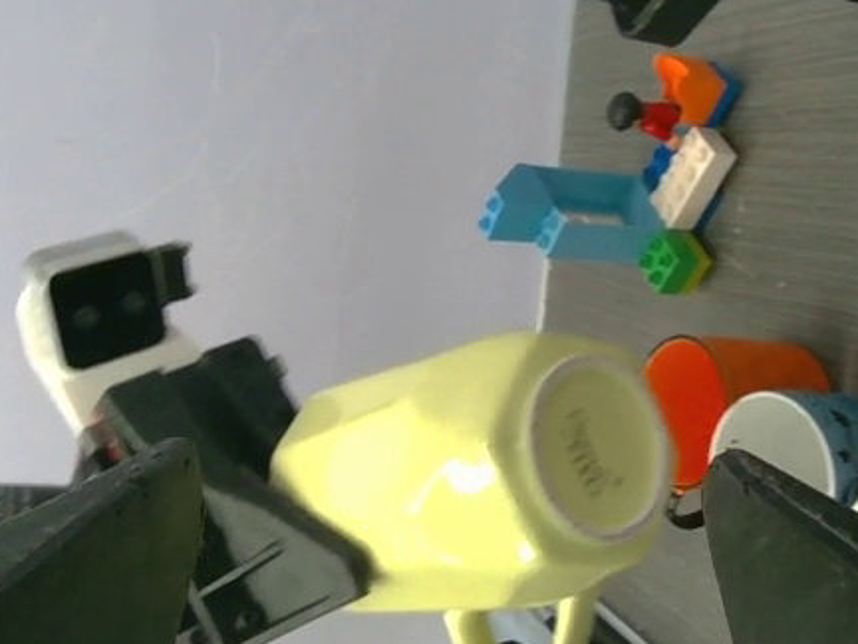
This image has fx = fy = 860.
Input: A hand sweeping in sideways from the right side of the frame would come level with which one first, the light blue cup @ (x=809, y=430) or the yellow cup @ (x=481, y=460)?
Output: the light blue cup
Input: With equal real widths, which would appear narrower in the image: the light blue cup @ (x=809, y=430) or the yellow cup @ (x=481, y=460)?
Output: the light blue cup
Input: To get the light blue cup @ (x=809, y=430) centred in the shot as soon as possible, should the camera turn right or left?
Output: right
